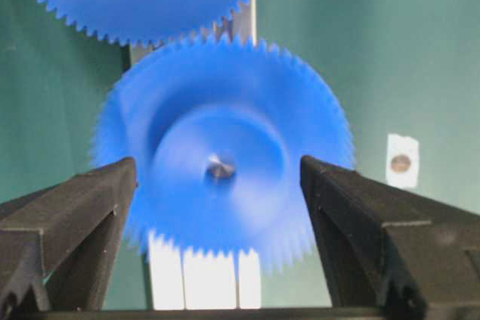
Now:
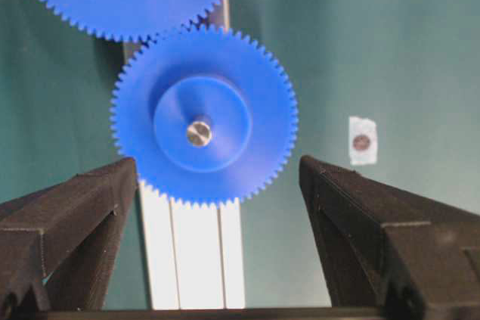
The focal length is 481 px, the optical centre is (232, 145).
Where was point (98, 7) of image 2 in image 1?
[100, 4]
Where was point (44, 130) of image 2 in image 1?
[35, 142]
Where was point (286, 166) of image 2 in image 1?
hidden
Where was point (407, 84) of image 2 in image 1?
[457, 98]
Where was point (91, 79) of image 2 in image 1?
[91, 85]
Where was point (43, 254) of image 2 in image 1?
on the gripper
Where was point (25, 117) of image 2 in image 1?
[13, 127]
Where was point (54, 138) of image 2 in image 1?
[46, 151]
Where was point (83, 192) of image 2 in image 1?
on the gripper
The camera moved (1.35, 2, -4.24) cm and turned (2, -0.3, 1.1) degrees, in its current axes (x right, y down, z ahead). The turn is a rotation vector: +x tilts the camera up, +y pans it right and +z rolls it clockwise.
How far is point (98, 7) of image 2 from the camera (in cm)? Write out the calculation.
Match in image 1: (100, 4)
Lens distortion: small
Without the rotation = (100, 4) rotated by (-2, 0.3, -1.1) degrees = (101, 25)
Shift in y = 25 − 7 = 18 px
Pixels from centre = 25 − 145 = -120 px
Depth = (focal length × move down − pixels from centre × move ahead) ÷ shift = (481 × 2 − (-120) × (-4.24)) ÷ 18 = (962 − 508.8) ÷ 18 = 453.2 ÷ 18 = 25.2 cm
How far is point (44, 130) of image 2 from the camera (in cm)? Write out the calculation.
Match in image 1: (35, 142)
Lens distortion: small
Without the rotation = (35, 142) rotated by (-2, 0.3, -1.1) degrees = (38, 163)
Shift in y = 163 − 130 = 33 px
Pixels from centre = 163 − 145 = 18 px
Depth = (focal length × move down − pixels from centre × move ahead) ÷ shift = (481 × 2 − 18 × (-4.24)) ÷ 33 = (962 − (-76.32)) ÷ 33 = 1038.32 ÷ 33 = 31.5 cm
